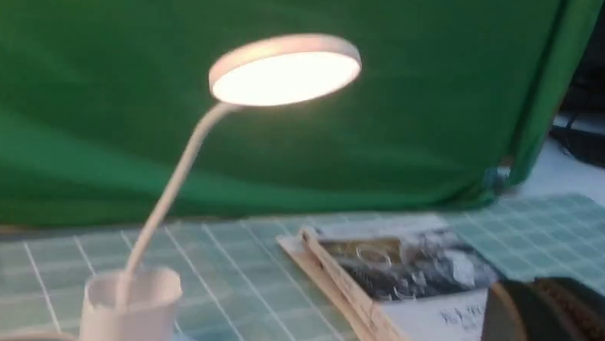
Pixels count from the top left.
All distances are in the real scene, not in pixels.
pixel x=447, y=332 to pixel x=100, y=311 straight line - 0.294 m.
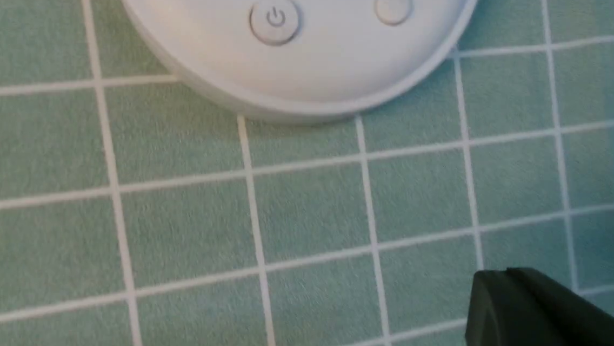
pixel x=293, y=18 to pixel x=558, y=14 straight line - 0.131 m.
